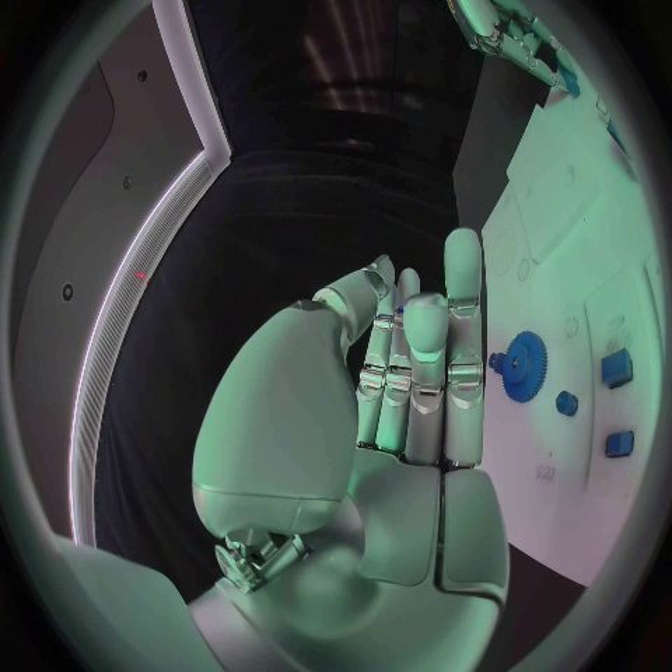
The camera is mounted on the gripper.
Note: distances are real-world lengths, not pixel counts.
distance from pixel column 391, row 221 to pixel column 380, row 130: 46.5 cm
measured distance pixel column 385, row 210 to pixel column 493, row 193: 54.6 cm
measured depth of pixel column 391, row 221: 73.5 cm
